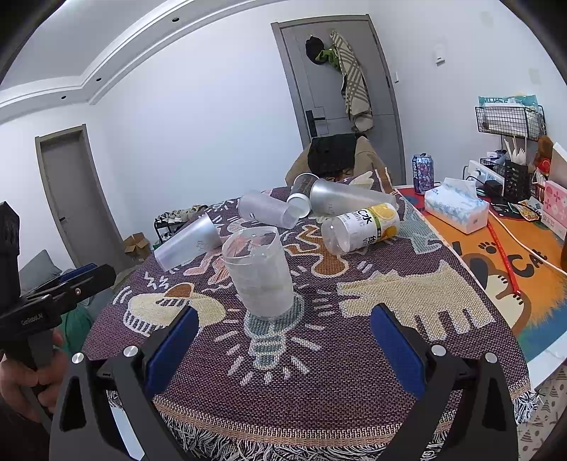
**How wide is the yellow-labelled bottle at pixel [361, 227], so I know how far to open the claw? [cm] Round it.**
Roughly 6 cm.

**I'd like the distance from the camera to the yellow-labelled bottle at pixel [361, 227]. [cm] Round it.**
I'd estimate 33 cm.

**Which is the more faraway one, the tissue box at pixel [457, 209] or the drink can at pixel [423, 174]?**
Probably the drink can.

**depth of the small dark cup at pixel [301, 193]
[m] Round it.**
0.53 m or so.

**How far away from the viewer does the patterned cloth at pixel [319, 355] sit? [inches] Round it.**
Maybe 8 in.

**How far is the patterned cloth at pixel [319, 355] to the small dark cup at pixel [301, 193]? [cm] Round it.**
Approximately 40 cm.

